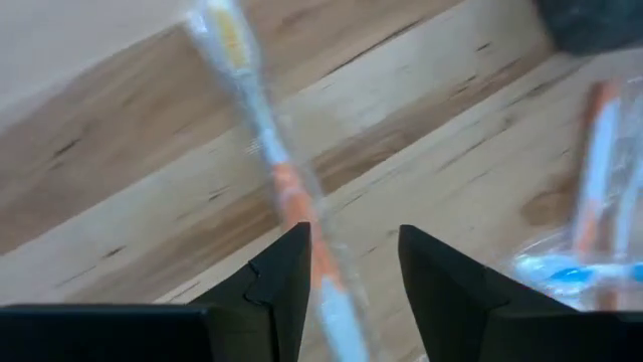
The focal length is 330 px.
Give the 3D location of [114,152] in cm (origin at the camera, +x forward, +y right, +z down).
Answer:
(12.2, -8.0, -1.2)

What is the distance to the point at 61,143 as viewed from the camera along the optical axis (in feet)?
0.388

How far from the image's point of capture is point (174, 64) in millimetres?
124

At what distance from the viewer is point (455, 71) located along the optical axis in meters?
0.149

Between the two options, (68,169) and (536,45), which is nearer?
(68,169)

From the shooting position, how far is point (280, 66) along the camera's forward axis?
0.434ft

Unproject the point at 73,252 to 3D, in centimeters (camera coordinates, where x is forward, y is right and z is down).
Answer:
(12.3, -9.5, 2.6)

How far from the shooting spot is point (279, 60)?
0.433 feet

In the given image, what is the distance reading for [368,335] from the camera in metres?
0.153

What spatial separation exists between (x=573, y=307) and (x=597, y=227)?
0.149 feet

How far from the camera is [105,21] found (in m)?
0.117

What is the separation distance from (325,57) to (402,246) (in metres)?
0.085

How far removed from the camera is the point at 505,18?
0.152 meters

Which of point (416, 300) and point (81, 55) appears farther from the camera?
point (81, 55)

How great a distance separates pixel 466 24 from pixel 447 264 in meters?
0.124

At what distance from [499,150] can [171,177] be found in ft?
0.492

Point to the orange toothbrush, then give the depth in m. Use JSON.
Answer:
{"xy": [286, 181], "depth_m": 0.138}

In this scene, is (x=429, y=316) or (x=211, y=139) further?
(x=211, y=139)
